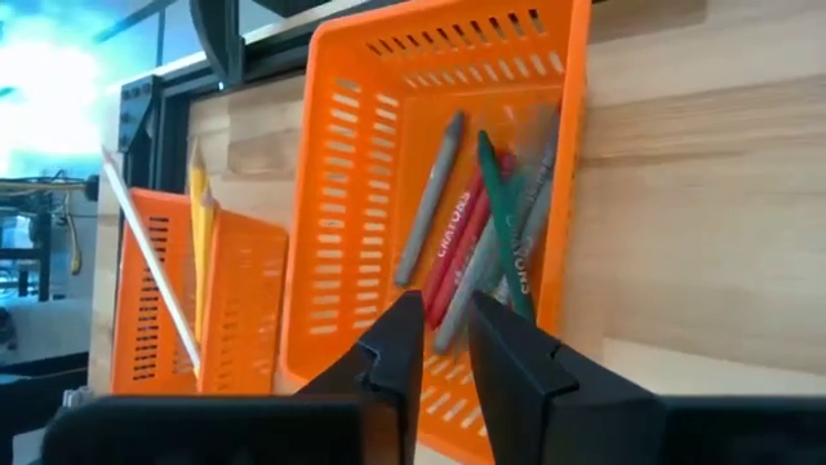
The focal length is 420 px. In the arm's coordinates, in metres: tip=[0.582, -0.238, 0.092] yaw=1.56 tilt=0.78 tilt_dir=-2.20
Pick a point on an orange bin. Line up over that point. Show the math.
Orange bin: pixel (239, 344)
Spot straight below the gripper: (559, 288)
Gap right in the image ≈ -0.174 m
Gap up in the image ≈ -0.038 m
Image right, in the arm's axes = (cos(yaw), sin(yaw)) = (cos(1.56), sin(1.56)) = (0.011, 1.000)
Image up, in the arm's axes = (-sin(yaw), cos(yaw)) = (-1.000, 0.011)
Move = gap right × image right + gap up × image up = -0.174 × (0.011, 1.000) + (-0.038) × (-1.000, 0.011) = (0.036, -0.174) m
Goal = tip + move = (0.582, -0.238) + (0.036, -0.174) = (0.618, -0.412) m
Length of the move = √(0.036² + (-0.174)²) = 0.178 m
Lined up before the move (within 0.02 m)? 0.178 ≥ 0.02, so no
